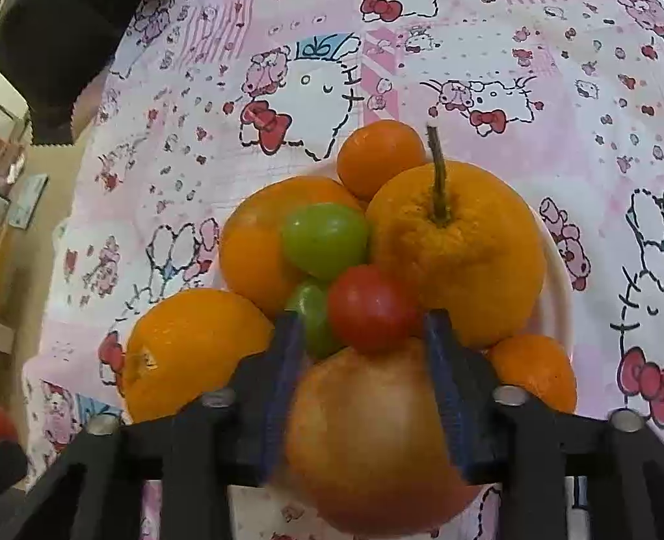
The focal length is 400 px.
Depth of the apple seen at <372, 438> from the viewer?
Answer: 112 millimetres
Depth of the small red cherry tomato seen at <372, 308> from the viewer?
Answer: 127 millimetres
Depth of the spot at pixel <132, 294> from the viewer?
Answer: 282 millimetres
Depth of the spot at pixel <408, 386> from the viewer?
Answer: 120 millimetres
